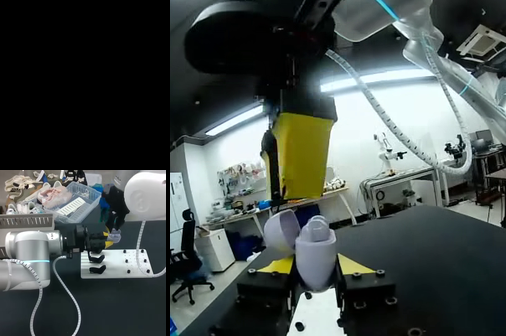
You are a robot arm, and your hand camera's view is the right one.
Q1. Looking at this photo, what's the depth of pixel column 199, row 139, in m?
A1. Roughly 3.052 meters.

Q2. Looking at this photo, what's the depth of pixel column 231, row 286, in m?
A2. Roughly 0.315 meters.

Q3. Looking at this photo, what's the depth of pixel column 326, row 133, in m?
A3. Roughly 0.080 meters.

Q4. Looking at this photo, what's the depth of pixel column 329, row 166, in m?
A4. Roughly 3.098 meters.

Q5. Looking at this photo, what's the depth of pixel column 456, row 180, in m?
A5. Roughly 3.070 meters.

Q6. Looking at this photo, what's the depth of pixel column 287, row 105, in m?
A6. Roughly 0.072 meters.

